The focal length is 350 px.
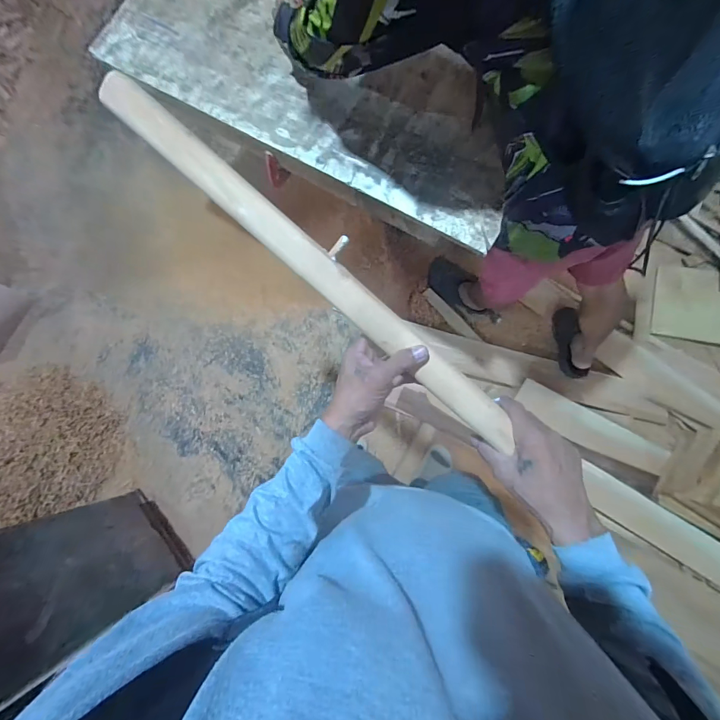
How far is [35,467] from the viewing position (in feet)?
4.317

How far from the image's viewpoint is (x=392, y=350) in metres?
0.400

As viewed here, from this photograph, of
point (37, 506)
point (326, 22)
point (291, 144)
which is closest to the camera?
point (326, 22)

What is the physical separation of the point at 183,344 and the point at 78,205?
0.752 m

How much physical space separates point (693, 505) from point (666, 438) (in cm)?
23.2

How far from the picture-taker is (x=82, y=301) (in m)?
1.544

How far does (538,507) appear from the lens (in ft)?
1.204

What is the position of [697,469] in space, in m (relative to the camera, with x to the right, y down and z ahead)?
(0.984, 0.318, 1.023)

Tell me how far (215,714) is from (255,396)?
1.302 m

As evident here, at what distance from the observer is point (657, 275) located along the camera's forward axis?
1231 millimetres

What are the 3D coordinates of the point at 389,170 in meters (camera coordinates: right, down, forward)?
(0.058, -0.376, 0.696)

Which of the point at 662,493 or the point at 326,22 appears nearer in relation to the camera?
the point at 326,22

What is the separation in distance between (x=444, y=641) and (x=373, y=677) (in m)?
0.066

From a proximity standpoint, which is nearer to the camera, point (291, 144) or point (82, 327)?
point (291, 144)

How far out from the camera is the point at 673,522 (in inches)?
44.41

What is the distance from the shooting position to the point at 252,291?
1437 millimetres

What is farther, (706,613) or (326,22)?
(706,613)

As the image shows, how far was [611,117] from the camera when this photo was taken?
0.392 metres

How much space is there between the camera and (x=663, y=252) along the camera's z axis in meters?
1.209

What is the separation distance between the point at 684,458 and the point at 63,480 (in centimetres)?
216.5

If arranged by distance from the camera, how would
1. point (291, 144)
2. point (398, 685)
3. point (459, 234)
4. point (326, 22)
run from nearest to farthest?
1. point (398, 685)
2. point (326, 22)
3. point (459, 234)
4. point (291, 144)

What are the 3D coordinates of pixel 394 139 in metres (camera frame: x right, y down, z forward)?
(0.070, -0.443, 0.704)

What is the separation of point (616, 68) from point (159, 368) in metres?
1.595
